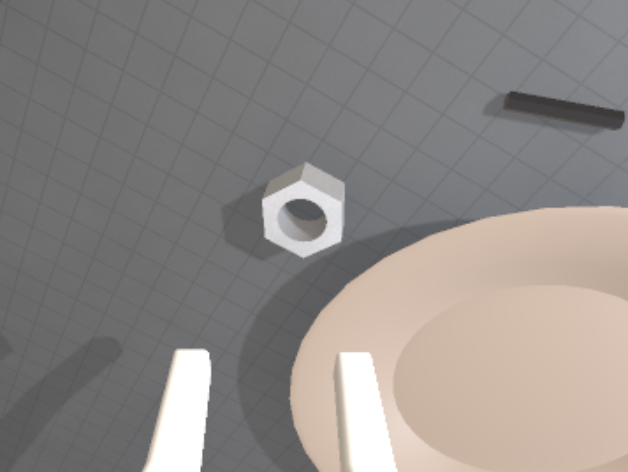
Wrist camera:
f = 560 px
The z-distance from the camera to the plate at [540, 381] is 8.7 in.
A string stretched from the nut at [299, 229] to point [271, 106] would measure 1.7 in.
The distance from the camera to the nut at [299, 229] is 7.6 in.
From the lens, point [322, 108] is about 6.9 in away.
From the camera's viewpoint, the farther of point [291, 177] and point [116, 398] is point [116, 398].
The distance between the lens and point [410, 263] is 7.1 in.
